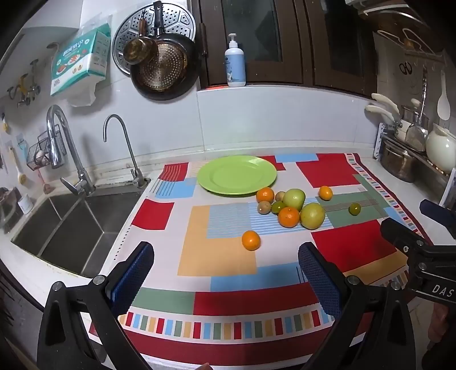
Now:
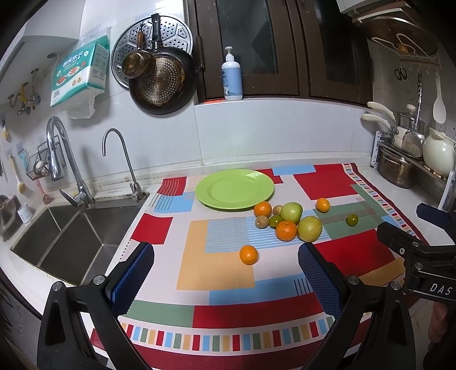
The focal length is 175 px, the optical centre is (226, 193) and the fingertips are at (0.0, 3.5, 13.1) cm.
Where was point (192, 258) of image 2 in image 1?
[193, 243]
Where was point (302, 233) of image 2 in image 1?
[305, 219]
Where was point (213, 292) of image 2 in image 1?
[214, 278]
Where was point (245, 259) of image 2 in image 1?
[247, 244]
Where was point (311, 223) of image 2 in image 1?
[314, 210]
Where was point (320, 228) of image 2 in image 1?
[323, 216]
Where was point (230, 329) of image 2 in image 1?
[231, 316]
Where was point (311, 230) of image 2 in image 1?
[314, 217]
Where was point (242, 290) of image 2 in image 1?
[244, 276]
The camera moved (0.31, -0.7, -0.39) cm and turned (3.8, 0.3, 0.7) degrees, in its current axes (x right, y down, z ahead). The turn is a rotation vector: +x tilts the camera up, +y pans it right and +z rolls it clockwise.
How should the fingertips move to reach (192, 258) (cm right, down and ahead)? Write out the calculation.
Match in image 1: (193, 243)
Lens distortion: small
Without the rotation = (193, 243) rotated by (-3.8, -0.3, -0.7) degrees = (192, 256)
Shift in y = 256 - 258 = -2 px, too small to triangulate
Estimated depth ~ 30.5 cm
Right of the camera ~ -6.3 cm
Down from the camera ~ 12.0 cm
Offset = (right, down, depth) - fingertips = (-6.3, 12.0, 30.5) - (0.0, 3.5, 13.1) = (-6.3, 8.5, 17.4) cm
Would closing now pinch that exact spot? no
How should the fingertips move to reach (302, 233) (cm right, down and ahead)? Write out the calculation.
Match in image 1: (305, 219)
Lens distortion: small
Without the rotation = (305, 219) rotated by (-3.8, -0.3, -0.7) degrees = (305, 230)
Shift in x = 305 - 302 = 3 px, too small to triangulate
Estimated depth ~ 29.5 cm
Right of the camera ~ 14.1 cm
Down from the camera ~ 7.4 cm
Offset = (right, down, depth) - fingertips = (14.1, 7.4, 29.5) - (0.0, 3.5, 13.1) = (14.1, 3.9, 16.4) cm
Would closing now pinch that exact spot? no
